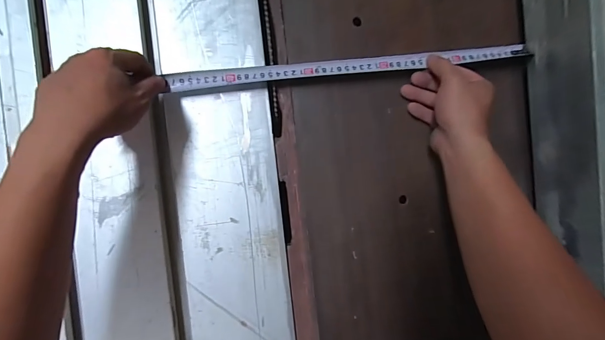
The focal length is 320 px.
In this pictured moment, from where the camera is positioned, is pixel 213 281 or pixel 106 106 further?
pixel 213 281

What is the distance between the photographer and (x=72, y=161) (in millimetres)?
262

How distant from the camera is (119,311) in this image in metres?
0.396

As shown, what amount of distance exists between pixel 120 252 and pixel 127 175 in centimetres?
9.8

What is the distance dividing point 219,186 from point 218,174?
1.5cm

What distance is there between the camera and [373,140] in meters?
0.431

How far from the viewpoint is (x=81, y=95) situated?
276mm

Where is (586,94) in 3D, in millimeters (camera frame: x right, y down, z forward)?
(324, -86, 360)

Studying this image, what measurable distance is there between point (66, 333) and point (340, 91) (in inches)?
18.40

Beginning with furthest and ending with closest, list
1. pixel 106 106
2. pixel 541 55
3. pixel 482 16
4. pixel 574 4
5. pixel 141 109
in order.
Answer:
pixel 482 16
pixel 541 55
pixel 574 4
pixel 141 109
pixel 106 106

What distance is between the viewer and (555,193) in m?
0.411

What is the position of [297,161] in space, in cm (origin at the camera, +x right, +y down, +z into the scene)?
(-0.7, -1.1, 42.4)

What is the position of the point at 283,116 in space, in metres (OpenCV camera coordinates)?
(-0.026, -0.073, 0.425)

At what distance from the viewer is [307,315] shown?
1.389ft

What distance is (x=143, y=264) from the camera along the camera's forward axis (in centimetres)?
39.9

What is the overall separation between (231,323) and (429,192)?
317 mm

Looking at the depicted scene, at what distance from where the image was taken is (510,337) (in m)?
0.283

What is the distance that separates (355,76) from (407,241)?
0.780ft

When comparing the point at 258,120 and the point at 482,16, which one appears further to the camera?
the point at 482,16

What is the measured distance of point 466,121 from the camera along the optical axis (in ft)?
1.137

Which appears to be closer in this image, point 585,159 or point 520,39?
point 585,159

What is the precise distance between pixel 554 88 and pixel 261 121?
37.7cm

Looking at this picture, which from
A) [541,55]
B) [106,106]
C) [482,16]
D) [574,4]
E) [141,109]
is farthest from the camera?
[482,16]
